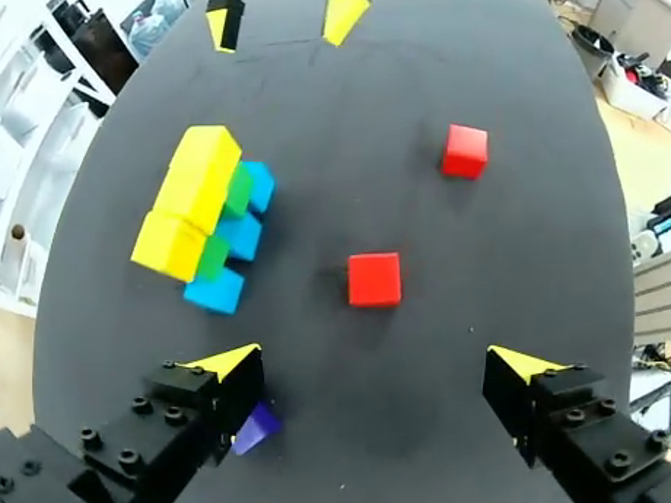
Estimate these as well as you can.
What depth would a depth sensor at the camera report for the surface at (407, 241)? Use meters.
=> The distance from the camera to the surface at (407, 241) is 0.221 m.
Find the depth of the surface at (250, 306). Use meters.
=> From where the picture was taken, the surface at (250, 306) is about 0.226 m away.
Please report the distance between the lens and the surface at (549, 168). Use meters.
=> The distance between the lens and the surface at (549, 168) is 0.218 m.
